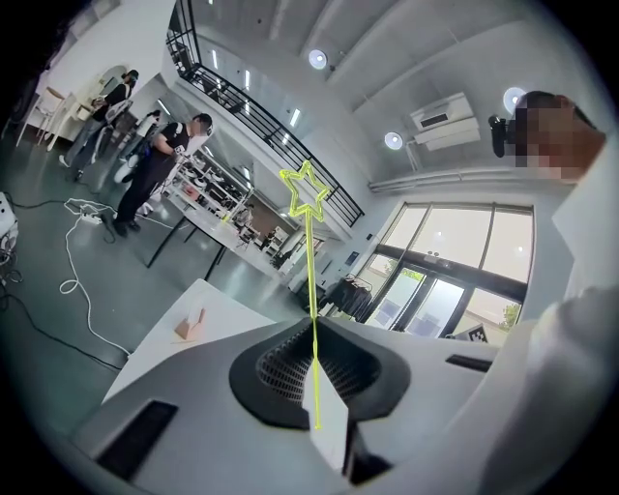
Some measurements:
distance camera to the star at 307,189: 4.00 m
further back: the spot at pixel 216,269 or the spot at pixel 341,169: The spot at pixel 341,169
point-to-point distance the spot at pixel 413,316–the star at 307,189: 3.98 m
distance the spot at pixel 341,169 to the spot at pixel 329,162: 0.51 m
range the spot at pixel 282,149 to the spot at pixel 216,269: 3.83 m
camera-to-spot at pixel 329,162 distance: 4.49 m
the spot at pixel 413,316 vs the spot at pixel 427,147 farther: The spot at pixel 427,147
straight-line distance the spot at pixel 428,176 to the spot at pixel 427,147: 0.99 m
